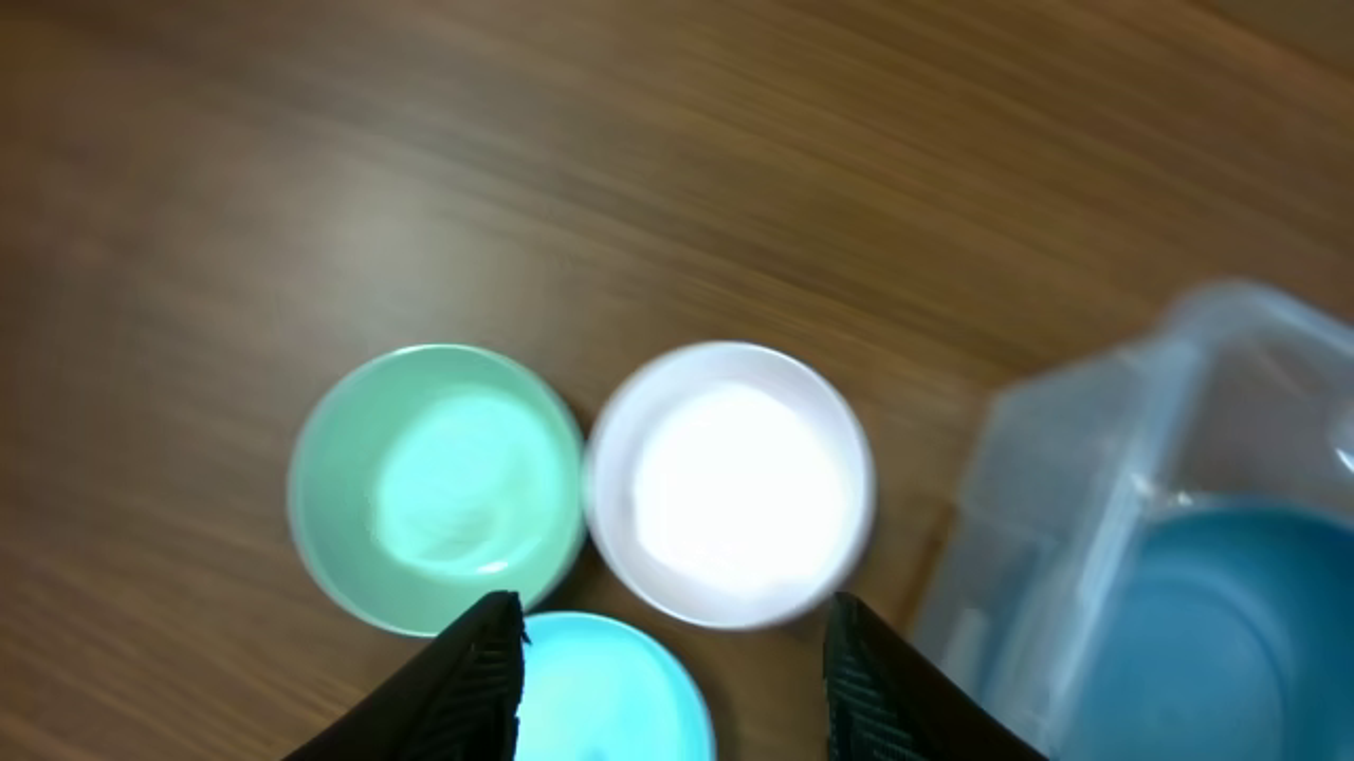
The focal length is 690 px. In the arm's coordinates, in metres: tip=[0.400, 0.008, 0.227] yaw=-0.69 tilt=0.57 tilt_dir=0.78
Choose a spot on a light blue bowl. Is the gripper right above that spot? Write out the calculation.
Light blue bowl: pixel (1219, 683)
Spot straight below the gripper: (643, 507)
Gap right in the image ≈ 0.269 m
Gap up in the image ≈ -0.080 m
Image right, in the arm's axes = (cos(yaw), sin(yaw)) = (cos(-0.69), sin(-0.69)) = (0.771, -0.637)
Image up, in the arm's axes = (-sin(yaw), cos(yaw)) = (0.637, 0.771)
Move = gap right × image right + gap up × image up = 0.269 × (0.771, -0.637) + (-0.080) × (0.637, 0.771) = (0.156, -0.233) m
Goal = tip + move = (0.400, 0.008) + (0.156, -0.233) = (0.556, -0.225) m
Length of the move = √(0.156² + (-0.233)²) = 0.280 m
Lined up (within 0.02 m)? 0.280 ≥ 0.02, so no
